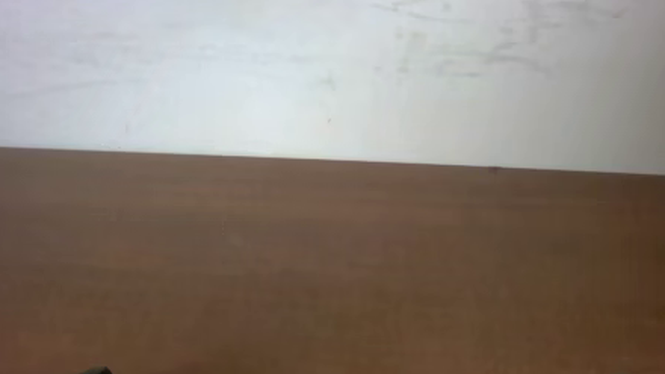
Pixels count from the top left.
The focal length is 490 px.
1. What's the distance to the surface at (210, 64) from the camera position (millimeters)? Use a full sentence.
From the viewpoint of this photo, the surface at (210, 64) is 605 mm away.
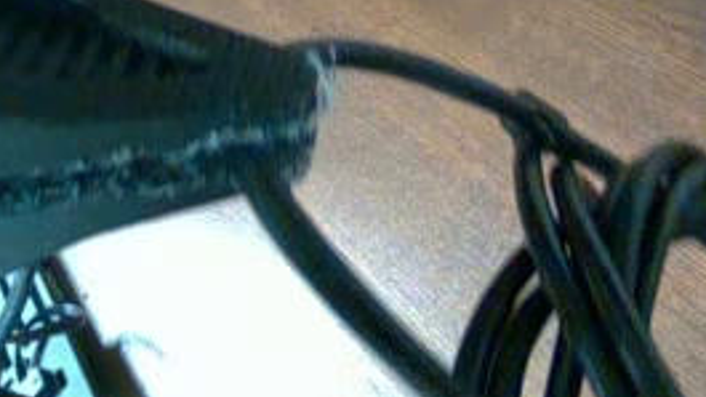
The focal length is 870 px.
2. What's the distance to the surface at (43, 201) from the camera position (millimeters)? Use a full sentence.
From the viewpoint of this photo, the surface at (43, 201) is 116 mm away.
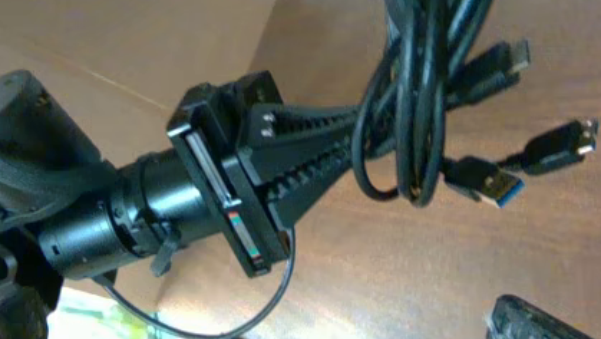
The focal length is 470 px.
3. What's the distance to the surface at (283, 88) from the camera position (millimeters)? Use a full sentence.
From the viewpoint of this photo, the surface at (283, 88) is 886 mm away.
